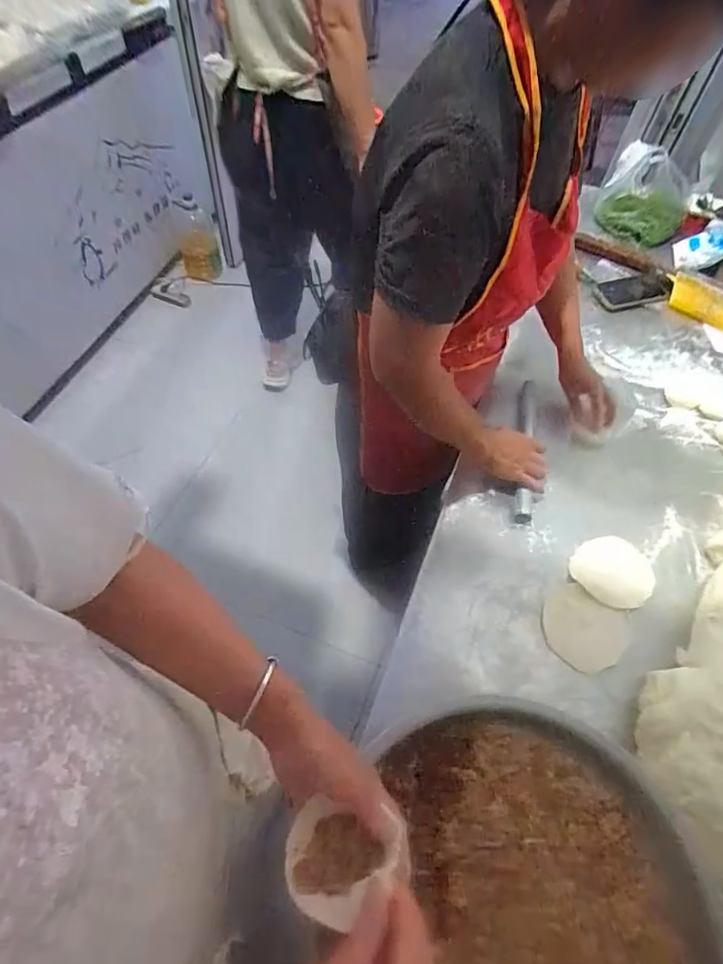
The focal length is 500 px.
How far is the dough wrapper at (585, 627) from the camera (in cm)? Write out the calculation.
Opposite edges: (543, 601), (626, 649)
Physical size across the line of sight: about 13.5 cm
Size in the image = sqrt((626 - 543)^2 + (649 - 601)^2) = 96 px
Depth = focal length * physical size / size in the image = 500 * 13.5 / 96 = 70.3 cm
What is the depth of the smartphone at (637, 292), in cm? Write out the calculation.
Opposite edges: (597, 300), (671, 282)
Physical size across the line of sight: about 16.7 cm
Size in the image = sqrt((671 - 597)^2 + (300 - 282)^2) = 76 px
Depth = focal length * physical size / size in the image = 500 * 16.7 / 76 = 109.9 cm
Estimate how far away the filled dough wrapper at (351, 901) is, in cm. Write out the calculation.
Opposite edges: (330, 800), (330, 931)
Physical size across the line of sight: about 10.6 cm
Size in the image = 931 - 800 = 131 px
Depth = focal length * physical size / size in the image = 500 * 10.6 / 131 = 40.5 cm
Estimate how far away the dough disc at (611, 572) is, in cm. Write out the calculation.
Opposite edges: (580, 544), (645, 603)
Physical size across the line of sight: about 13.2 cm
Size in the image = sqrt((645 - 580)^2 + (603 - 544)^2) = 88 px
Depth = focal length * physical size / size in the image = 500 * 13.2 / 88 = 75.0 cm
